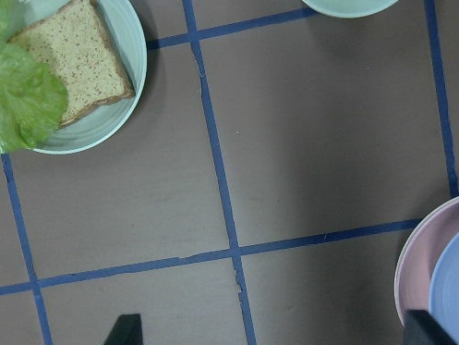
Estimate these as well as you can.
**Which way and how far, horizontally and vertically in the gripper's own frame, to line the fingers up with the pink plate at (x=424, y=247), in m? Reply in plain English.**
It's 0.182 m right and 0.058 m down.

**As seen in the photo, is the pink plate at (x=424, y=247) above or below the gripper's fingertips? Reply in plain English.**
The pink plate at (x=424, y=247) appears above the gripper's fingertips in the photo.

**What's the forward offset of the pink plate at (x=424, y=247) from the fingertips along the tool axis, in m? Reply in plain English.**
About 0.286 m, forward only.

